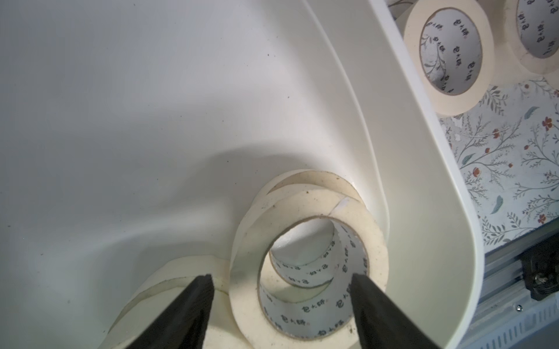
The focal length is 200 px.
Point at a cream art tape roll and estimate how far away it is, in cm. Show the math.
Location: (315, 322)
Opposite edges: (230, 265), (388, 267)
Apparent span = √((388 − 230)² + (267 − 265)²) = 158 px
Real span ≈ 11.5 cm
Distance from the camera = focal length × real span ÷ apparent span = 200 × 11.5 ÷ 158 = 14.6 cm
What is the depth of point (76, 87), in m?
0.16
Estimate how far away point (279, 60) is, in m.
0.19
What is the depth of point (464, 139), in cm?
24.7
